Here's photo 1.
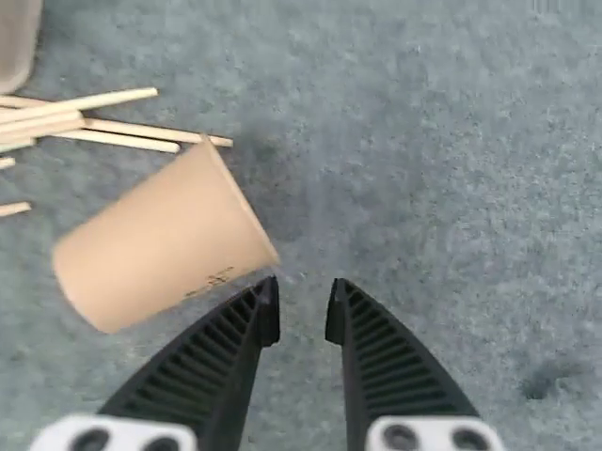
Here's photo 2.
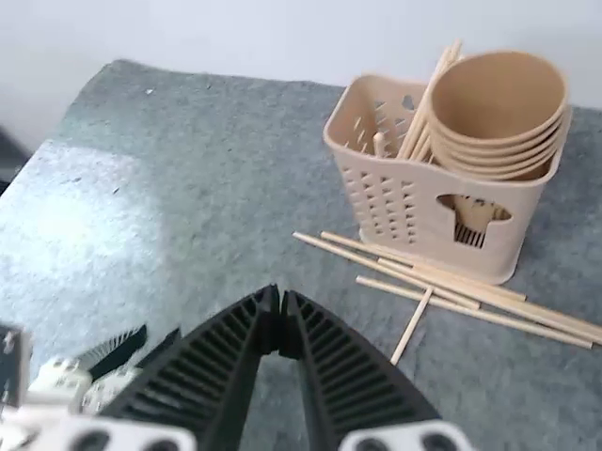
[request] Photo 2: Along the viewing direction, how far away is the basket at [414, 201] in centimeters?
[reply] around 31.6 cm
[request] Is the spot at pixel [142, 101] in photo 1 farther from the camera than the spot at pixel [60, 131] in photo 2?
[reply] no
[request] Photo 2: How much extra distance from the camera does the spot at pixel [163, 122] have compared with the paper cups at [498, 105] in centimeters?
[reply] around 29.9 cm
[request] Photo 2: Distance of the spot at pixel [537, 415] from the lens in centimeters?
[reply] around 31.8 cm
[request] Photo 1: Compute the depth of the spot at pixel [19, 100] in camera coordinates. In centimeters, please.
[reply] around 23.2 cm
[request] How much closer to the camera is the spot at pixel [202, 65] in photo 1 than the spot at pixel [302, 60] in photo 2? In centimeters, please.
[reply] 25.9 cm
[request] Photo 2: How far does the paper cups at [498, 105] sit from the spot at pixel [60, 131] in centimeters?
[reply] around 61.9 cm
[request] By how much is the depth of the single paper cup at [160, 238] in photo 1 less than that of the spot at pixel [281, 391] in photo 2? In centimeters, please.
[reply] 19.1 cm
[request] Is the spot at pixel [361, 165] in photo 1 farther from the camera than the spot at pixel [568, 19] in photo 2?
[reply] no
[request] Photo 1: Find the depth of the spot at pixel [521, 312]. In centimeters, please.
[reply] around 28.2 cm
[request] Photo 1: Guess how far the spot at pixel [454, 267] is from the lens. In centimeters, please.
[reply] around 27.6 cm
